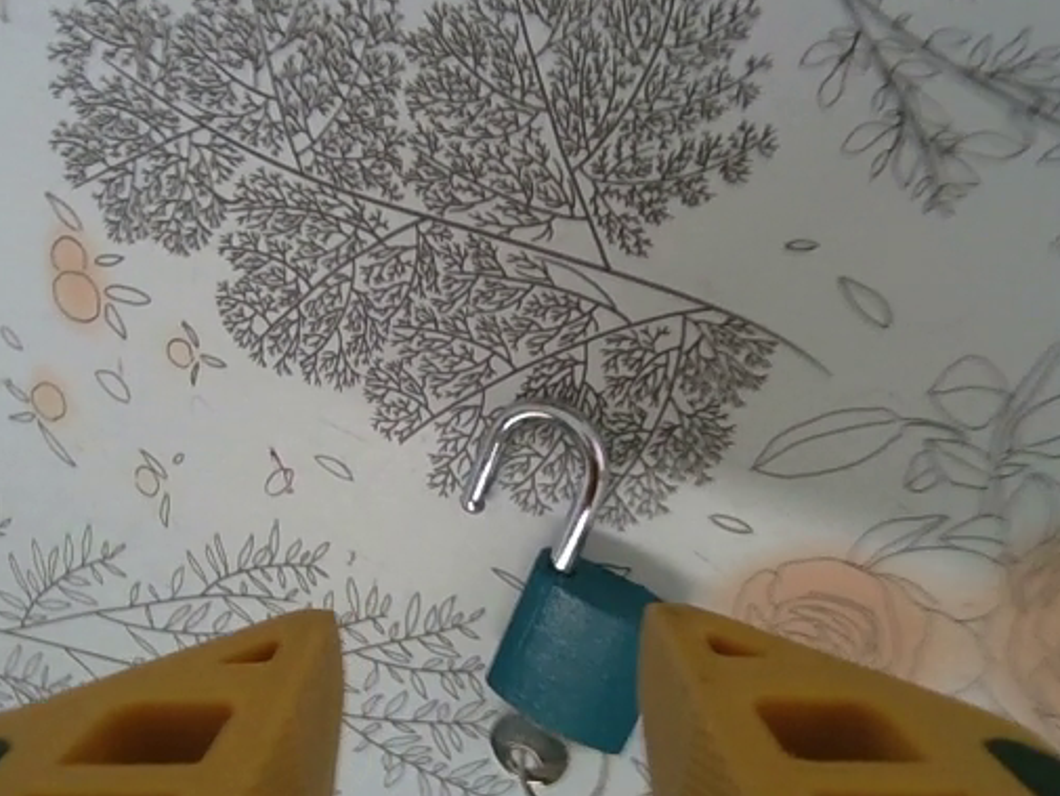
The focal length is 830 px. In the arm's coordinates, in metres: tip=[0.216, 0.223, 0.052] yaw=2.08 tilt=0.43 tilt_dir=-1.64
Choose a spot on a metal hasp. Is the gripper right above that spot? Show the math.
Metal hasp: at (519, 414)
Where the gripper would land: (582, 514)
Gap right in the picture: about -0.010 m
Gap up in the picture: about 0.015 m
Picture right, in the arm's axes = (cos(yaw), sin(yaw)) = (cos(2.08), sin(2.08)) = (-0.487, 0.873)
Picture up, in the arm's axes = (-sin(yaw), cos(yaw)) = (-0.873, -0.487)
Move = gap right * picture right + gap up * picture up = -0.010 * (-0.487, 0.873) + 0.015 * (-0.873, -0.487) = (-0.008, -0.016) m
New position = tip + move = (0.216, 0.223) + (-0.008, -0.016) = (0.208, 0.207) m
Distance to move = sqrt((-0.008)^2 + (-0.016)^2) = 0.018 m
Lined up (within 0.02 m)? 0.018 < 0.02, so yes
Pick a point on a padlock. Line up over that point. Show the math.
Padlock: at (565, 660)
Where the gripper would land: (582, 514)
Gap right in the picture: about 0.000 m
Gap up in the picture: about -0.020 m
Picture right, in the arm's axes = (cos(yaw), sin(yaw)) = (cos(2.08), sin(2.08)) = (-0.487, 0.873)
Picture up, in the arm's axes = (-sin(yaw), cos(yaw)) = (-0.873, -0.487)
Move = gap right * picture right + gap up * picture up = 0.000 * (-0.487, 0.873) + (-0.020) * (-0.873, -0.487) = (0.017, 0.010) m
New position = tip + move = (0.216, 0.223) + (0.017, 0.010) = (0.233, 0.233) m
Distance to move = sqrt(0.017^2 + 0.010^2) = 0.01972 m
Already lined up (within 0.02 m)? 0.01972 < 0.02, so yes
